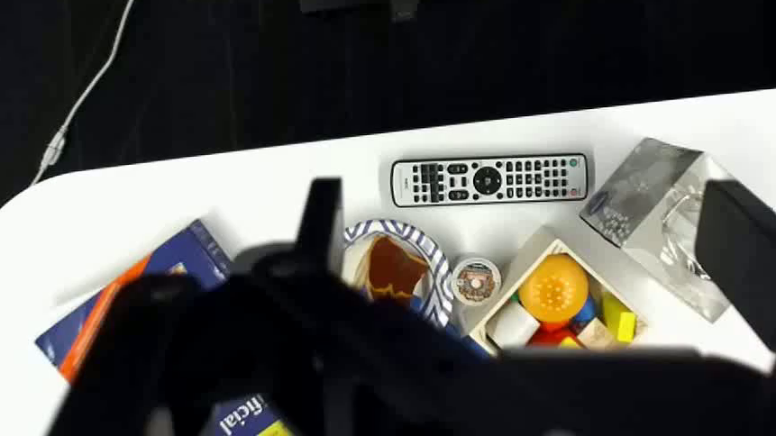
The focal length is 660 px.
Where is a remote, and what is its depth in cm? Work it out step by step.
Position in the image: (518, 178)
Opposite edges: (391, 183), (586, 176)
Size in the image = √((586 − 391)² + (183 − 176)²) = 195 px
Actual size ≈ 20.0 cm
Depth = focal length × actual size ÷ size in the image = 660 × 20.0 ÷ 195 = 67.7 cm
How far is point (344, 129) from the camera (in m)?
1.434
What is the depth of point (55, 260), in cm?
70.0
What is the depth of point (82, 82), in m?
1.453
